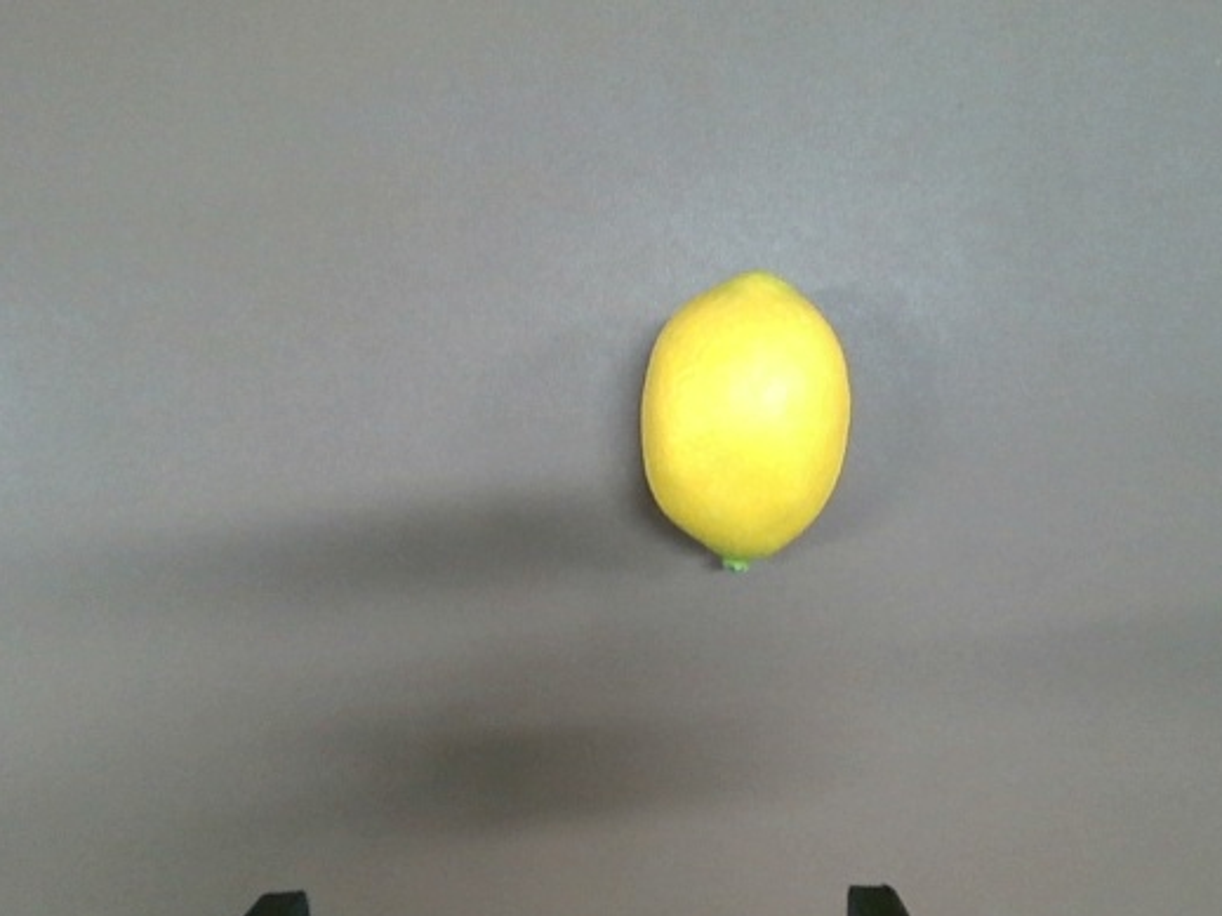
Q: In the real world, how wide is the lemon?
A: ~7.1 centimeters
Q: camera to the lemon distance pls
A: ~25.4 centimeters
